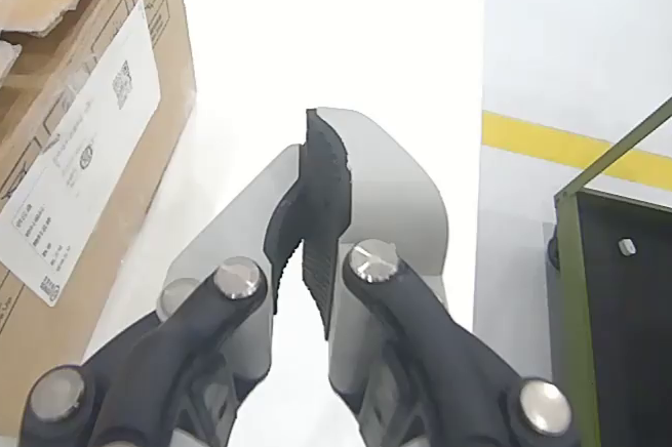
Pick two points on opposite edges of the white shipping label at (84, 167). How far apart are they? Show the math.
Physical size ≈ 12.6 cm
Edge pixels: (16, 275), (154, 59)
Apparent size = √((154 - 16)² + (275 - 59)²) = 256 px
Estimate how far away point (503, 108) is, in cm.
119.4
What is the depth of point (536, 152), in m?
1.135
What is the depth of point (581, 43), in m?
1.350
